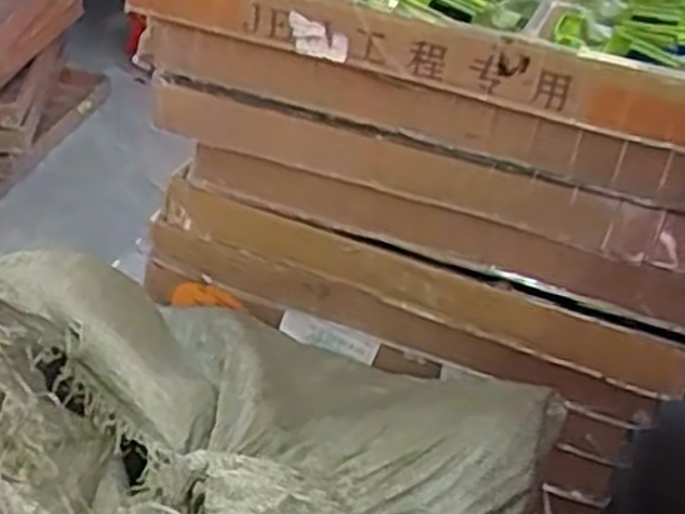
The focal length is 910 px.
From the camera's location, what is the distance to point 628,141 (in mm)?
606

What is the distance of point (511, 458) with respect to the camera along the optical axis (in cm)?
60.6

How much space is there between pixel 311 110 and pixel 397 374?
242 millimetres

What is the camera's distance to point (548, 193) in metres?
0.66

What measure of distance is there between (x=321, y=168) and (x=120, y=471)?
0.28 metres

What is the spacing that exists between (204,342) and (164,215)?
12.8 centimetres

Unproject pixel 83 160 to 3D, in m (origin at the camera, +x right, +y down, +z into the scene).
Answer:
(-0.561, -0.208, 1.922)

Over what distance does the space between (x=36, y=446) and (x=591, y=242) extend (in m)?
0.41

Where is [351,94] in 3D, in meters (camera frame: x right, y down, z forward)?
(0.006, -0.120, 0.668)

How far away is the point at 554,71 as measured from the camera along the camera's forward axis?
23.34 inches

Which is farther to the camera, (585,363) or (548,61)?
(585,363)

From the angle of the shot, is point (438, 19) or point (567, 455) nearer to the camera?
point (438, 19)

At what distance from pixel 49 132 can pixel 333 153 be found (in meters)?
1.34

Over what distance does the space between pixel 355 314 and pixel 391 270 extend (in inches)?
2.47

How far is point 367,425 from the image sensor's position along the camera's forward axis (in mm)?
651

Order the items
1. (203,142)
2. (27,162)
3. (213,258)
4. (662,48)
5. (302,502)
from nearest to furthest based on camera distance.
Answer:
(302,502), (662,48), (203,142), (213,258), (27,162)

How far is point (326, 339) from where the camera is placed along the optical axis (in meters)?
0.82

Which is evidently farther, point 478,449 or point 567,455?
point 567,455

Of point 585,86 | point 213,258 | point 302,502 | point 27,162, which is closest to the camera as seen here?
point 302,502

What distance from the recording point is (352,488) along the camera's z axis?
0.56 meters

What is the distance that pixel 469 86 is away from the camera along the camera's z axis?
2.043 feet

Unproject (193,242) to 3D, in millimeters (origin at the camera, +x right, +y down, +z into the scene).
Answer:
(-136, -13, 816)

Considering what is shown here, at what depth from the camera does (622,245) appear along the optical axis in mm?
664
